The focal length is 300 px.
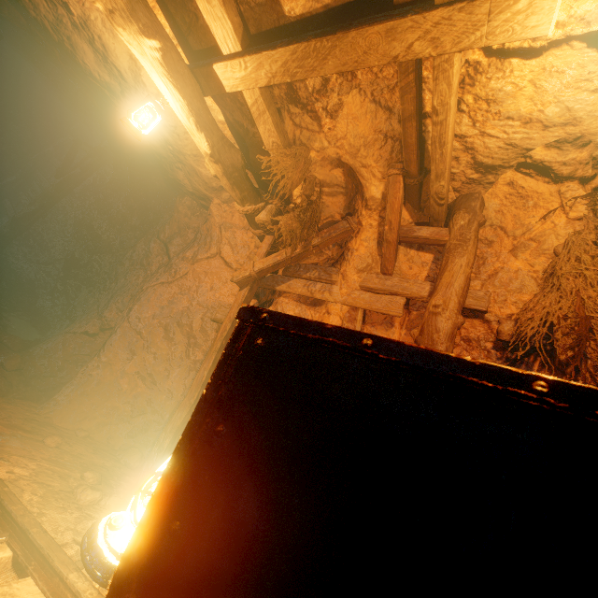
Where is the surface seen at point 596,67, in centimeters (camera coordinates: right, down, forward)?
(224, -174, 225)

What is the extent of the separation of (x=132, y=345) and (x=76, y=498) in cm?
294

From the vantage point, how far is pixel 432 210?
11.8ft

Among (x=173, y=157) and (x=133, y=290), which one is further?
(x=133, y=290)

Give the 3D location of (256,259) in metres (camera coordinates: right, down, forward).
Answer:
(-0.64, -0.60, 4.51)

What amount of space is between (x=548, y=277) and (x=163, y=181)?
736cm

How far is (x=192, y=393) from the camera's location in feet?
12.3

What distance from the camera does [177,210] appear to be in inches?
249

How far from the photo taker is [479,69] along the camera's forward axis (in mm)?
2596

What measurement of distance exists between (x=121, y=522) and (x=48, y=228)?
432 inches

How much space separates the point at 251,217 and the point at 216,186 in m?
1.27

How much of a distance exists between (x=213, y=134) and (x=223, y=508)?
12.3ft

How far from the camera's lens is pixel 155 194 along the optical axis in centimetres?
722

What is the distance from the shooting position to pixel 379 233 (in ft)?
12.9

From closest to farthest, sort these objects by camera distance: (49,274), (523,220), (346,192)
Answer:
(523,220) < (346,192) < (49,274)

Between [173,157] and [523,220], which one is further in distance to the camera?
[173,157]

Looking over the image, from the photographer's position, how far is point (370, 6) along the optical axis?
2562 mm

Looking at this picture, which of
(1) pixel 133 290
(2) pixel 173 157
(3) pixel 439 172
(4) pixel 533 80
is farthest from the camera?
(1) pixel 133 290

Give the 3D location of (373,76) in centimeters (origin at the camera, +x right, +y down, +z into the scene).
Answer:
(75, -224, 301)

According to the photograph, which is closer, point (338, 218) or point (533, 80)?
point (533, 80)

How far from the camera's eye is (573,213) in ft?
10.1

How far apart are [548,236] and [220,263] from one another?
4590 millimetres

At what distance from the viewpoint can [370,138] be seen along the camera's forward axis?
3408mm
